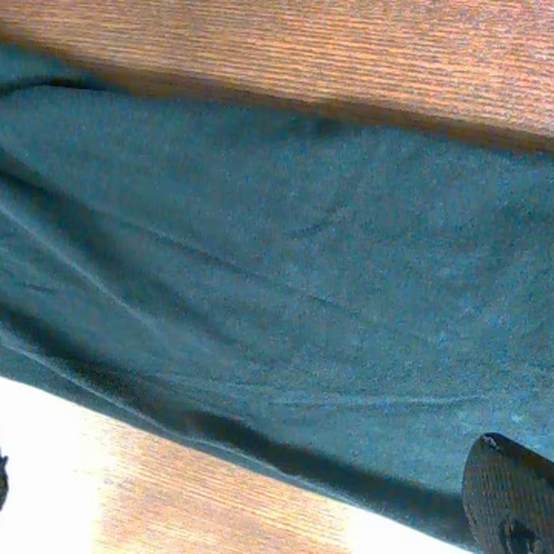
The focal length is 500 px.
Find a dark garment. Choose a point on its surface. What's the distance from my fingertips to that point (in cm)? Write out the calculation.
Where the fingertips would meet: at (233, 458), depth ≈ 9.5 cm
Dark garment: at (322, 293), depth ≈ 23.9 cm
Forward = object depth - fingertip depth = 23.9 - 9.5 = 14.4 cm
Right of the fingertips ≈ 4.2 cm
Down from the fingertips ≈ -2.6 cm
Distance = √(forward² + right² + down²) = √(14.4² + 4.2² + (-2.6)²) = 15.2 cm
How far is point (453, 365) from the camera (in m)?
0.231
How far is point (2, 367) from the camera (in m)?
0.301
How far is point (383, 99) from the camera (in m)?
0.217
